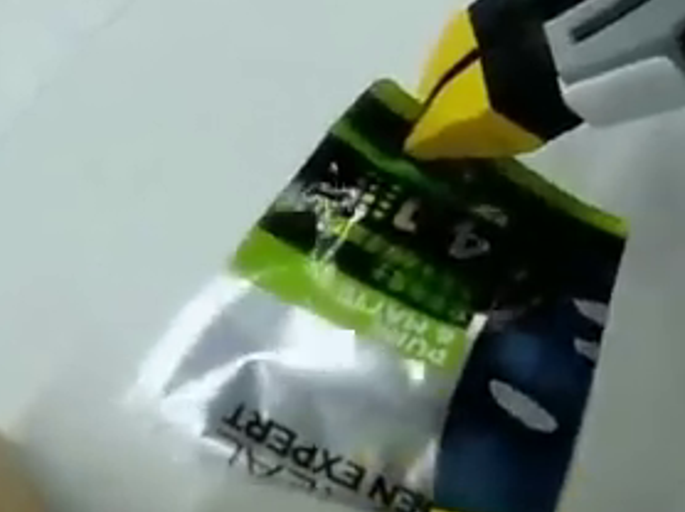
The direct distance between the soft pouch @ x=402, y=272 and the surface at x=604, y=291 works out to 7.2 cm.
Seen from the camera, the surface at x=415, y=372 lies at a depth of 16.0 cm.
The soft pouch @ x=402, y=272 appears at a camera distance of 17.0 cm.
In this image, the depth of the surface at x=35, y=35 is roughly 32.0 cm.
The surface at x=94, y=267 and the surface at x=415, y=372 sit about 14.4 cm from each other.
